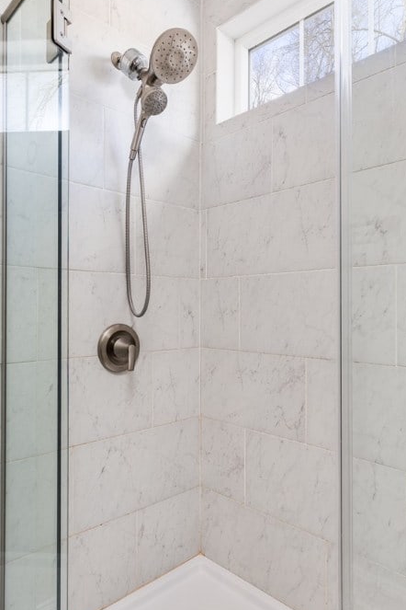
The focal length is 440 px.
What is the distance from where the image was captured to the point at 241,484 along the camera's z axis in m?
1.47

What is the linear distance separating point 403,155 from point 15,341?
797mm

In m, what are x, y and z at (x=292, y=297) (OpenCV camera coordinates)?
(0.27, -0.02, 1.32)

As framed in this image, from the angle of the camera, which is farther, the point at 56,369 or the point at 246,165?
the point at 246,165

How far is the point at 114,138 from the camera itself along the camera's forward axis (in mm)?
1330

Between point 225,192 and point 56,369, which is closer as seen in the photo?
point 56,369

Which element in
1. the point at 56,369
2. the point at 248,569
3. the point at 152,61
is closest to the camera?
the point at 56,369

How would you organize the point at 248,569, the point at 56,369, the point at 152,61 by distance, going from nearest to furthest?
the point at 56,369
the point at 152,61
the point at 248,569

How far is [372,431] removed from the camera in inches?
24.4

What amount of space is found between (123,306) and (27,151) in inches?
22.7

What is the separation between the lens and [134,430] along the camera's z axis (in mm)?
1388

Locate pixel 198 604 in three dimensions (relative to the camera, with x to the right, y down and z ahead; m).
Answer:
(-0.01, 0.94, 1.40)

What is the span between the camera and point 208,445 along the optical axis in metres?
1.58

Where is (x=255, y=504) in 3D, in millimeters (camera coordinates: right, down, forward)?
(169, 639, 1426)

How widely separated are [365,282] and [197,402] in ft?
3.56

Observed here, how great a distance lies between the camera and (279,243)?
136cm

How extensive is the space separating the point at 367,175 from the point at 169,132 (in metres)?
1.04

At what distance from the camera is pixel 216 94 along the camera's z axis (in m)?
1.57

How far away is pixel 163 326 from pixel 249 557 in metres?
0.80

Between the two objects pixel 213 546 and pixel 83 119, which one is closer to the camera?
pixel 83 119

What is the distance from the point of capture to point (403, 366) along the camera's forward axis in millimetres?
594

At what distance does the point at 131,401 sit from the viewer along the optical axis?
1380 mm

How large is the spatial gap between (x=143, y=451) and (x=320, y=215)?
2.99 ft
